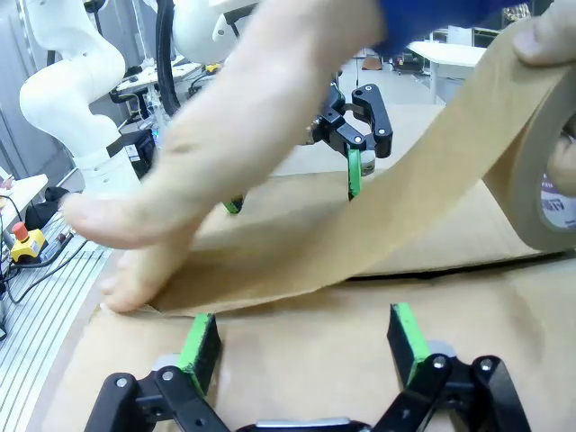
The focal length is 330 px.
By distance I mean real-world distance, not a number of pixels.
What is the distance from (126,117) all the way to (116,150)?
3.395 m

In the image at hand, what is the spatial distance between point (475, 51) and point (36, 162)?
3532 mm

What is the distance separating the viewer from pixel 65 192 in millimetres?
974

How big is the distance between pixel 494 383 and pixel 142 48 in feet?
17.578

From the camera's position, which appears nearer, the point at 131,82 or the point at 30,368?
the point at 30,368

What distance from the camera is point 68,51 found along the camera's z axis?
17.64 inches

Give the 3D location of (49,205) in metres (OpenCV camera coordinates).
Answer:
(-0.746, -0.052, 0.825)

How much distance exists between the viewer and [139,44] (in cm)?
405.7

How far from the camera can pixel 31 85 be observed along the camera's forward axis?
0.382 meters

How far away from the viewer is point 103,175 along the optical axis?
567mm

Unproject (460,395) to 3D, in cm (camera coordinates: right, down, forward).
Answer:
(5.4, 5.4, 8.3)

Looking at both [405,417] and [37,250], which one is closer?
[405,417]

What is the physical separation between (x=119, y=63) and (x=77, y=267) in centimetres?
43.4

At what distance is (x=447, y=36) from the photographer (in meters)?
3.978

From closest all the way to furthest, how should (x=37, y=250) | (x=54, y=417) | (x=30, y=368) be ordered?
1. (x=54, y=417)
2. (x=30, y=368)
3. (x=37, y=250)

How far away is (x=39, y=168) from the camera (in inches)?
95.42

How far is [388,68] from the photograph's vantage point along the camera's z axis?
4.313 m

